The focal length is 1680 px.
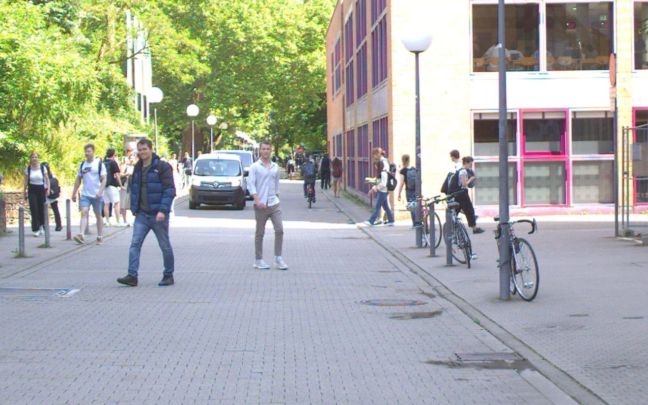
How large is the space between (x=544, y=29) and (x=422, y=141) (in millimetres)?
11646

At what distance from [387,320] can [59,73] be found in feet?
86.7

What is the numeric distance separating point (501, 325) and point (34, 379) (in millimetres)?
5365

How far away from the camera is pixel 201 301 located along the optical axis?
61.9 ft

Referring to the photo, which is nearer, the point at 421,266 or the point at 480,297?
the point at 480,297

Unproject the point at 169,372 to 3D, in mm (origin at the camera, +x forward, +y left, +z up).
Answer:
(12446, 1143, -1248)

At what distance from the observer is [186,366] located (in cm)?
1264

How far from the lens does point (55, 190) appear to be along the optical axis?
35.2 meters

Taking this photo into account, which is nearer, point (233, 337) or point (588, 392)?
point (588, 392)

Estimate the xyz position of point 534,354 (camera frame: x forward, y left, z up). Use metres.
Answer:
(13.52, -1.69, -1.21)

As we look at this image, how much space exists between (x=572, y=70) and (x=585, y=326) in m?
28.3

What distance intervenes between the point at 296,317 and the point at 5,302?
360 centimetres

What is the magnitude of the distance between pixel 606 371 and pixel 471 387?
1.07 metres

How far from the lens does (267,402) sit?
1078cm

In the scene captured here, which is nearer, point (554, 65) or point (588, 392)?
point (588, 392)

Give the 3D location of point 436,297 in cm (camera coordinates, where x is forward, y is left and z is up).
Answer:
(1940, -130, -108)

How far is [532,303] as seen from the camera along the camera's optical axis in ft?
58.1

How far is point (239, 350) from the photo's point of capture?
1381cm

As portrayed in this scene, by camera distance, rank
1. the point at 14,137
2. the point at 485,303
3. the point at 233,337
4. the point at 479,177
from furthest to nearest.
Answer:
the point at 14,137
the point at 479,177
the point at 485,303
the point at 233,337

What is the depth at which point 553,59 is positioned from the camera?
4295 centimetres

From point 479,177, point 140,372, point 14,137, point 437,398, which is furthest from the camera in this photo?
point 14,137

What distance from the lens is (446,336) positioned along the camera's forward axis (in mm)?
14949

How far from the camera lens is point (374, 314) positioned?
17.3 metres
